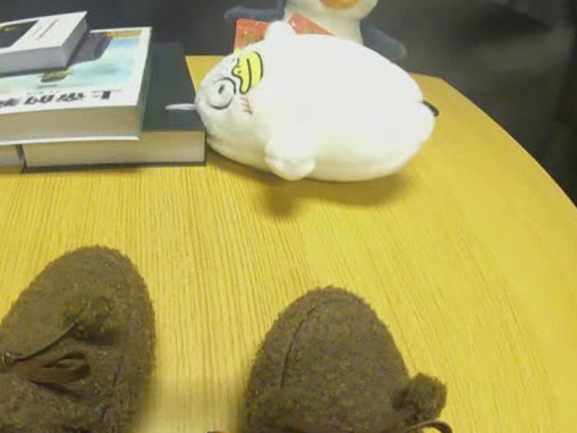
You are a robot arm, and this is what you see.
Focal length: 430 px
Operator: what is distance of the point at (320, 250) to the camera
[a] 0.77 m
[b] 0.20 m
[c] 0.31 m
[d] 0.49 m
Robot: [c]
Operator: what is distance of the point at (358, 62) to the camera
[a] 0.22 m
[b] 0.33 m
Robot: [b]
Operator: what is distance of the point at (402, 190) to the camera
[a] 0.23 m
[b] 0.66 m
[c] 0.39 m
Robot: [c]
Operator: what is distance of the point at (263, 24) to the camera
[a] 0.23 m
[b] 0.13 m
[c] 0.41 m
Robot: [c]
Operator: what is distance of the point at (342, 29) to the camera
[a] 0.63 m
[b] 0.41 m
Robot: [b]
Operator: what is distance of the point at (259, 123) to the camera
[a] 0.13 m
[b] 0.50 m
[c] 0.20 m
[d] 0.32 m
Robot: [d]
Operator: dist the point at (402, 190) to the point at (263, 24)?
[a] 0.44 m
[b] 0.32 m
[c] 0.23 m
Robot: [c]
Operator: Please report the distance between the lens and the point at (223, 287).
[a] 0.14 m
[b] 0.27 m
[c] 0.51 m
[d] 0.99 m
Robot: [b]
